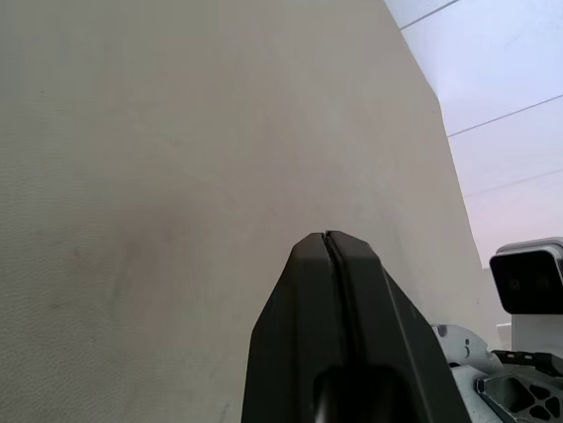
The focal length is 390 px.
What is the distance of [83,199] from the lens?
0.115 meters

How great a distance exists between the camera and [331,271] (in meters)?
0.075

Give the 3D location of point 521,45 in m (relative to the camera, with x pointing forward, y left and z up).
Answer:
(0.674, -0.423, 0.293)

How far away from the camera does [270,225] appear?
0.192 metres

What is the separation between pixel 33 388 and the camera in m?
0.093

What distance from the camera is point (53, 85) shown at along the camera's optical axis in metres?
0.117

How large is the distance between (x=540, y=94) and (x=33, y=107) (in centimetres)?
87.9

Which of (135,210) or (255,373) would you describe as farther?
(135,210)

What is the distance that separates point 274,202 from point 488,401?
0.124m

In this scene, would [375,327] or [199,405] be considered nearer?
[375,327]

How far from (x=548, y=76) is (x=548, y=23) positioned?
0.116 m

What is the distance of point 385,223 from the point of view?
32.1cm

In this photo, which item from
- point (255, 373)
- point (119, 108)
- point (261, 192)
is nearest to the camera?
point (255, 373)

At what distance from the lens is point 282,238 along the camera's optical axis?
0.195 metres

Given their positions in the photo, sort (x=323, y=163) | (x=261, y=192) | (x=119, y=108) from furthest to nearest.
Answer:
1. (x=323, y=163)
2. (x=261, y=192)
3. (x=119, y=108)

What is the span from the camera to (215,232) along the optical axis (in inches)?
6.06

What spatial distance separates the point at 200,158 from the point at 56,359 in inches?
3.48

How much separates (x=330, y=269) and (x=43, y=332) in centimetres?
7.7

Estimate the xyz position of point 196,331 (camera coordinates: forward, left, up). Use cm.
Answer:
(13.3, 2.9, -4.1)

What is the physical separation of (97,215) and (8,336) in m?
0.039

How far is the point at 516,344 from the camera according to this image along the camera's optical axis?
234mm

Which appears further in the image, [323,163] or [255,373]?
[323,163]

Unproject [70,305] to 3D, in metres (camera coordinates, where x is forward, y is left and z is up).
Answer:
(0.106, 0.057, -0.026)
